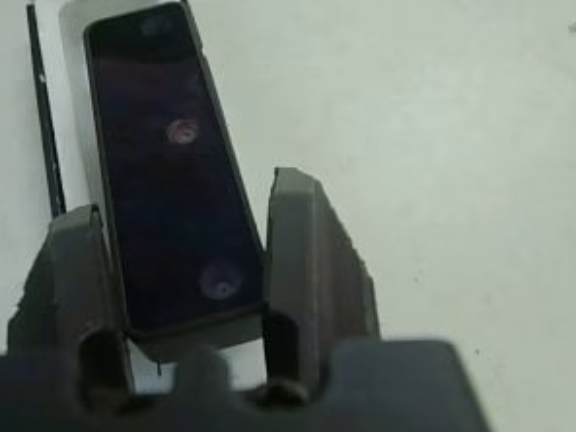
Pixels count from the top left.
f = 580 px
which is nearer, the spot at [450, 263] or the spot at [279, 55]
The spot at [450, 263].
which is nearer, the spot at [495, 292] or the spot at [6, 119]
The spot at [495, 292].
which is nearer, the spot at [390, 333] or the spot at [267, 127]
The spot at [390, 333].
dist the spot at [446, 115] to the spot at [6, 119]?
Roughly 135 mm.
